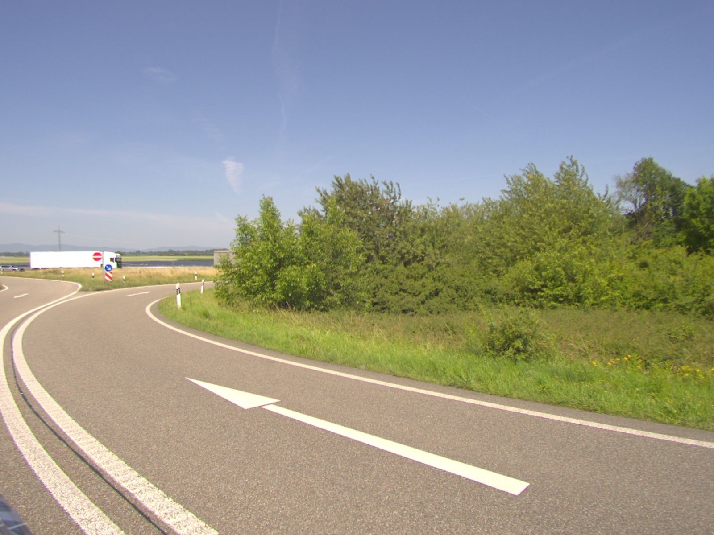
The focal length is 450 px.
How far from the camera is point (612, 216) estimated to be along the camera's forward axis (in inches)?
1162

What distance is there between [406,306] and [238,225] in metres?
8.93

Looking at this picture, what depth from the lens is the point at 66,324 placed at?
1325 centimetres

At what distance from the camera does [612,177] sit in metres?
66.5

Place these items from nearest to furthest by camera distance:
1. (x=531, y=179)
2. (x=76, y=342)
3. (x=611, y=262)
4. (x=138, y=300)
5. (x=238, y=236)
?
(x=76, y=342) < (x=238, y=236) < (x=611, y=262) < (x=138, y=300) < (x=531, y=179)

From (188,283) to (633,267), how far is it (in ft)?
130

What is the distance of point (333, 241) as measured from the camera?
58.8 feet

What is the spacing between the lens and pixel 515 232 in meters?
27.8

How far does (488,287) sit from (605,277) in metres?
5.33

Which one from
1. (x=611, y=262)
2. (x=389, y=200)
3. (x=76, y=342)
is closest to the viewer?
(x=76, y=342)

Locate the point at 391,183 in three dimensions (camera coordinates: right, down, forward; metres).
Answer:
(2.15, -5.18, 28.17)

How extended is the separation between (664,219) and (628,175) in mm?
7425

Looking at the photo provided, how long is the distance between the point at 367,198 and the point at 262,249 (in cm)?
1302

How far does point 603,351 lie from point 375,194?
20.8 metres

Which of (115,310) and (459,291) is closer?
(115,310)

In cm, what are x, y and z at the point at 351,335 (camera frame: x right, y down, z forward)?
(-14, 162, 1099)

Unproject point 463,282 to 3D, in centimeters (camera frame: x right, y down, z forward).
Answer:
(549, 78, 2337)

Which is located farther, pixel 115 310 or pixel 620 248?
pixel 620 248

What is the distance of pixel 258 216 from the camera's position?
18.0 meters

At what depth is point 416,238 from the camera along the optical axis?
89.2 ft

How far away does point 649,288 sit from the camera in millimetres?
23286

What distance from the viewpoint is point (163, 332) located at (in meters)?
12.0

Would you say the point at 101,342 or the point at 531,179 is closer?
the point at 101,342
